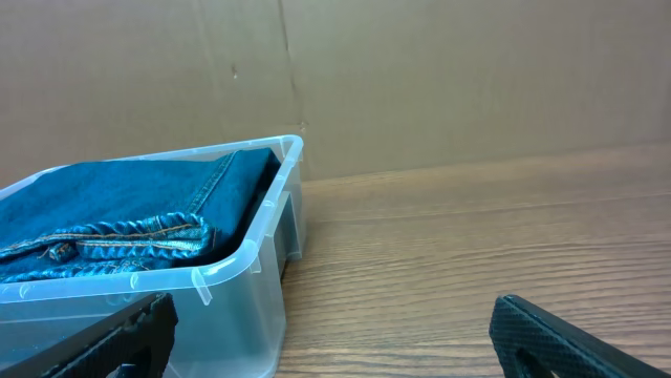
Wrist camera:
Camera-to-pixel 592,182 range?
50.0 cm.
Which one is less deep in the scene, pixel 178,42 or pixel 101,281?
Pixel 101,281.
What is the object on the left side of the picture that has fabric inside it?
It is a clear plastic bin.
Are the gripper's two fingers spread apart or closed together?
Spread apart
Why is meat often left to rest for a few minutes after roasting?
Resting helps the meat keep more of its juices when it is cut.
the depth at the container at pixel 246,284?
22.7 cm.
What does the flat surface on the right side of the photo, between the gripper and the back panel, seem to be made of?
Wood or wood-look material
